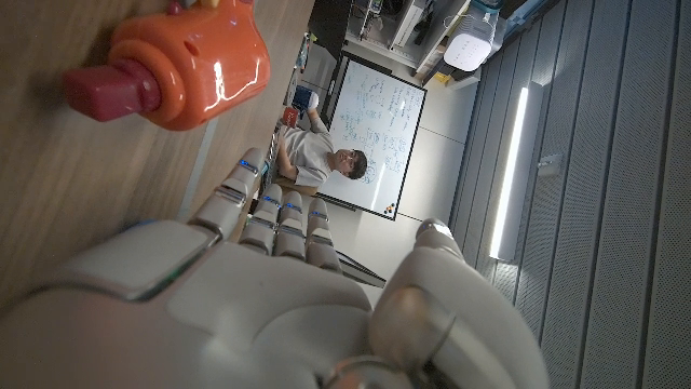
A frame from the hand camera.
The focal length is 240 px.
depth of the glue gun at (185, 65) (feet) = 0.4
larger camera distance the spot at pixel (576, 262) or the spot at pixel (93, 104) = spot at pixel (576, 262)
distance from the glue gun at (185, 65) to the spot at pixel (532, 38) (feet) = 8.8
